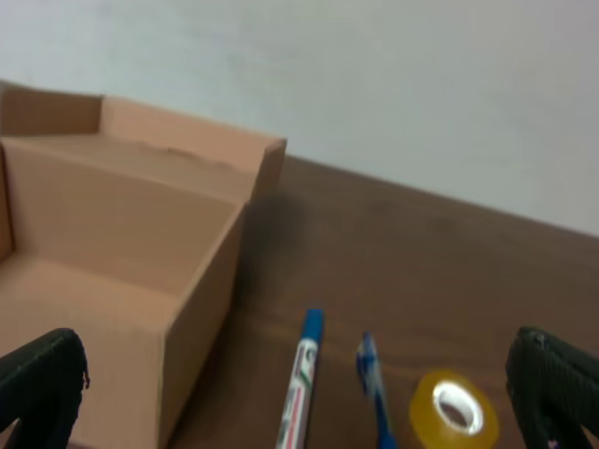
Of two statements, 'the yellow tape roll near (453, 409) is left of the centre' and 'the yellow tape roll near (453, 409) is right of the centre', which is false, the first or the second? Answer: the first
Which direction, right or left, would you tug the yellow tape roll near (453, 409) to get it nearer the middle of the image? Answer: left
